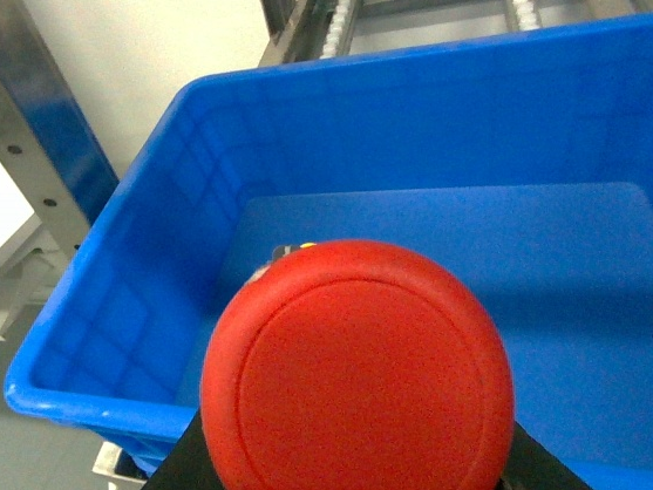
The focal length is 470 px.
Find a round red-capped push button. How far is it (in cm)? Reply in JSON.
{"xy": [356, 380], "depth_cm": 5.9}
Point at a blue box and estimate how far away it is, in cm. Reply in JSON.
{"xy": [495, 156], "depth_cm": 43.9}
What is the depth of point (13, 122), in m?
0.34
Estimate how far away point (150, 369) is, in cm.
38.0
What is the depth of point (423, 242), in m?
0.45
